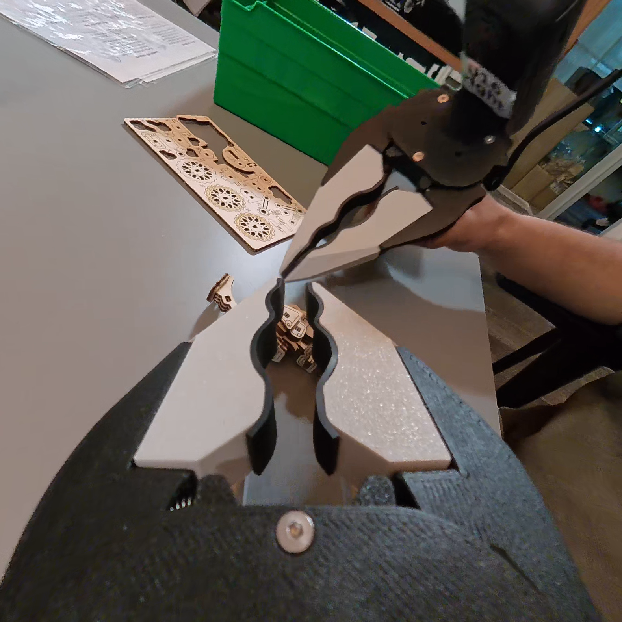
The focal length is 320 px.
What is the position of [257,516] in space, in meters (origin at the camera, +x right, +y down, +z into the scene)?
(-0.009, 0.034, 0.051)

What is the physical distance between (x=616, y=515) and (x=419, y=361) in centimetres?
22.2

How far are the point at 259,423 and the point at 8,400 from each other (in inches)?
5.02

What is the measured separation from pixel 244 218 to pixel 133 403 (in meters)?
0.210

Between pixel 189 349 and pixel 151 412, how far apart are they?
0.90 inches

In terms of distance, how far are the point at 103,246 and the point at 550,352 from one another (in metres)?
0.530

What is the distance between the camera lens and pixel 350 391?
0.080 metres

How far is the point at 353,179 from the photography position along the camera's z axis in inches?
8.23

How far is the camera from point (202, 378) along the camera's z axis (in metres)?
0.082

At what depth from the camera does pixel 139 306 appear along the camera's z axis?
177mm

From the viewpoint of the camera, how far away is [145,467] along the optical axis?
0.203 ft

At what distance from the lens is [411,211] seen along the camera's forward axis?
0.201 meters

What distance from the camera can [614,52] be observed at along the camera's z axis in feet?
14.153

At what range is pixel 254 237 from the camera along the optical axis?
25.2cm

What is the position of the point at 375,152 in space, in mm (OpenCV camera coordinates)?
(42, -104, 210)

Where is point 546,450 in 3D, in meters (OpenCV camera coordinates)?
(0.188, 0.112, 0.261)

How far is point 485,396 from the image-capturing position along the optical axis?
0.269 metres

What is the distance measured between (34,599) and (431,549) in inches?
2.31
